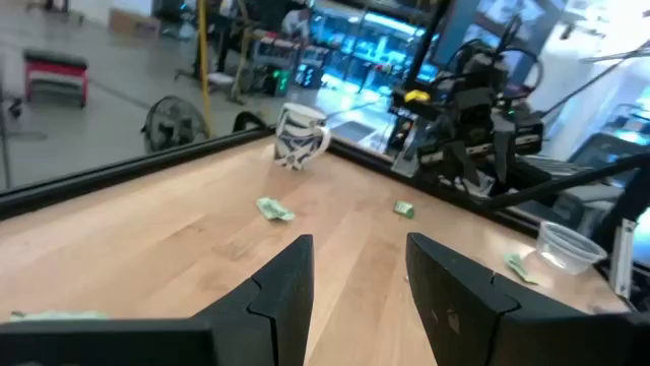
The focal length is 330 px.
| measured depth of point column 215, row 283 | 1.0 ft |
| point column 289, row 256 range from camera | 0.3 ft |
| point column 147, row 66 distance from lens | 14.1 ft |
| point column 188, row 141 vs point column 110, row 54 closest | Point column 188, row 141 |
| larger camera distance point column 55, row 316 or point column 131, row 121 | Point column 131, row 121 |
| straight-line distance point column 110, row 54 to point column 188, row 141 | 11.5 ft |
